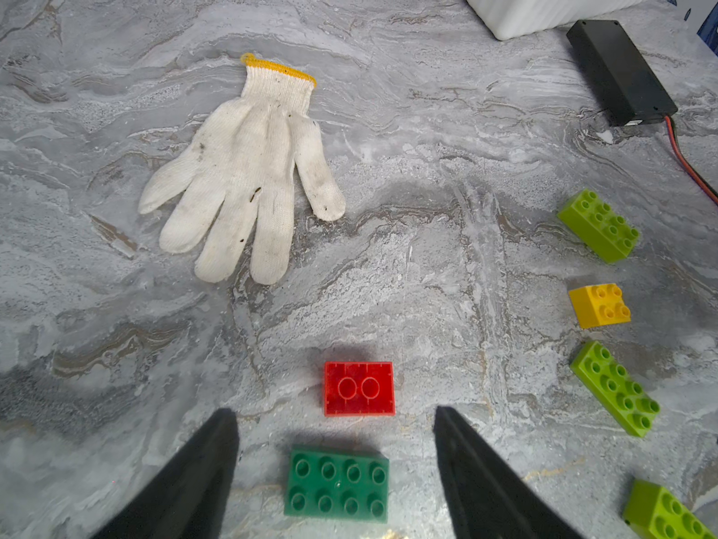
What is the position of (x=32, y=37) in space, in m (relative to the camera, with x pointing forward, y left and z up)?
(0.258, 0.315, 0.209)

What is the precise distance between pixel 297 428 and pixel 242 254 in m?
0.129

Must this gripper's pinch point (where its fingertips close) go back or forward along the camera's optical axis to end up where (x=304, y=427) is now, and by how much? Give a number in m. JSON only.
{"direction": "forward", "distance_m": 0.117}

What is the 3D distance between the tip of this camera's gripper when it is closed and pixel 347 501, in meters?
0.125

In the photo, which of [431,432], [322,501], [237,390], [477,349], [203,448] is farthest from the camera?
[477,349]

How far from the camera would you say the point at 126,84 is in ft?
0.863

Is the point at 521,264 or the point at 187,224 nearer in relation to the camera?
the point at 187,224

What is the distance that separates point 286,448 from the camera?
20.8 centimetres

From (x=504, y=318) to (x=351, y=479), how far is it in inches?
6.78

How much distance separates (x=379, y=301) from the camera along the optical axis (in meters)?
0.252

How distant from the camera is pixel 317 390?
222 mm

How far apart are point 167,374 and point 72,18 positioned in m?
0.349

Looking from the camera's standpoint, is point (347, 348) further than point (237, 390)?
Yes

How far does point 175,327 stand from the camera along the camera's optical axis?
0.698 feet

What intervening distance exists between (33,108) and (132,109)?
0.263ft

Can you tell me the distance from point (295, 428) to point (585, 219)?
0.308 metres

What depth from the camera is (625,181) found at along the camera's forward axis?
35.2cm

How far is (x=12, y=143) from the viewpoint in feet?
0.741

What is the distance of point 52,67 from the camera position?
25.3cm

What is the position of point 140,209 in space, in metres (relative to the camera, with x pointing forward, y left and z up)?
(0.222, 0.171, 0.044)

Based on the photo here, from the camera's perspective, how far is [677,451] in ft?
0.875

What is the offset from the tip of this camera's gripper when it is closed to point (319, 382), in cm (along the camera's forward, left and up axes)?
(12.7, 2.3, -3.1)

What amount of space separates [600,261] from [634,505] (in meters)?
0.184

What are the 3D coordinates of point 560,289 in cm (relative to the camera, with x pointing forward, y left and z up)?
(29.1, -18.3, -1.6)

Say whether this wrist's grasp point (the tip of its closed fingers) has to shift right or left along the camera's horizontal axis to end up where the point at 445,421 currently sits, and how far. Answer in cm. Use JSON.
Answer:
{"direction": "right", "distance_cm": 3.3}

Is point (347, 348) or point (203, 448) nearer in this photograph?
point (203, 448)

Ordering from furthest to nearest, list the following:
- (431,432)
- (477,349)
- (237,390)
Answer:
1. (477,349)
2. (431,432)
3. (237,390)
